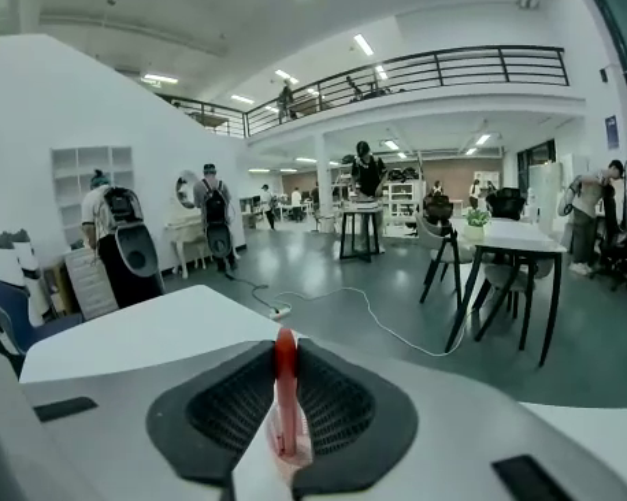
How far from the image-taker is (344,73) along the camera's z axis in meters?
3.672

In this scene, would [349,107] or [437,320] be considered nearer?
[437,320]

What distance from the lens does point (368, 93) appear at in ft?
12.084

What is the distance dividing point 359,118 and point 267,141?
241.0 centimetres

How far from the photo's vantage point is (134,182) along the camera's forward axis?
1.975 meters

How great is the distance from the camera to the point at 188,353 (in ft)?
1.215

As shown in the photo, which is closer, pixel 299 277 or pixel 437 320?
pixel 437 320

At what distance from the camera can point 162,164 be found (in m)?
2.316

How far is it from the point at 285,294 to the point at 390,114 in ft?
12.504

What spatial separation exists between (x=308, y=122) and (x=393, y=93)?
1.918m

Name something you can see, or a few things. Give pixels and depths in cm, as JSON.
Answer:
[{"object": "slim red marker", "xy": [285, 392], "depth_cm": 10.5}]

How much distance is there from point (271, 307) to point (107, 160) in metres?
2.582

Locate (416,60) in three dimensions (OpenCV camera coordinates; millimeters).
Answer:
(2163, -3647, 2970)

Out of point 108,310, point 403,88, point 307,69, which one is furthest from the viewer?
point 307,69

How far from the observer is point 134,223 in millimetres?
1285

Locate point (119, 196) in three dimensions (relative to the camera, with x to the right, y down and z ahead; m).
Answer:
(-1.535, -0.415, 1.199)

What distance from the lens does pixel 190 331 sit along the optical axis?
1.448 feet

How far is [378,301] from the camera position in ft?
6.364
